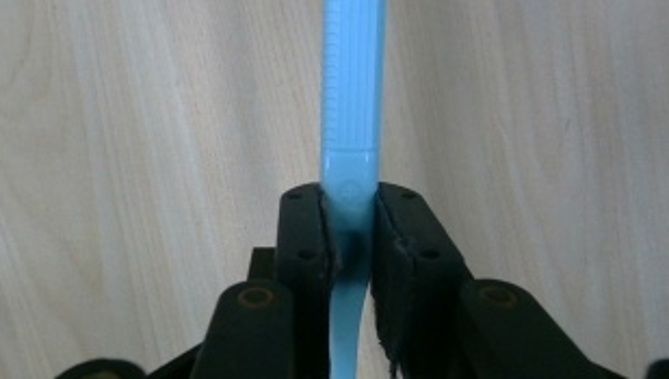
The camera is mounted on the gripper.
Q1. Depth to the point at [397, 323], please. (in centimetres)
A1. About 7.6 centimeters.

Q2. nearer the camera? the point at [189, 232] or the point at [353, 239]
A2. The point at [353, 239] is closest.

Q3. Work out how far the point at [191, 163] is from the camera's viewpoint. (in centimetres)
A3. Roughly 17.5 centimeters from the viewpoint.

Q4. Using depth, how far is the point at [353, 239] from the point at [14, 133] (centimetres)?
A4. That's roughly 16.1 centimeters.

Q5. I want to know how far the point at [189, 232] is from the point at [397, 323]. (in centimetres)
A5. ~12.1 centimeters

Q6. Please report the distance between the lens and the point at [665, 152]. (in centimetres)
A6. Its depth is about 16.6 centimeters.

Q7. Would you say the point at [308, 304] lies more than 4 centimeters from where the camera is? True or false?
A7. true

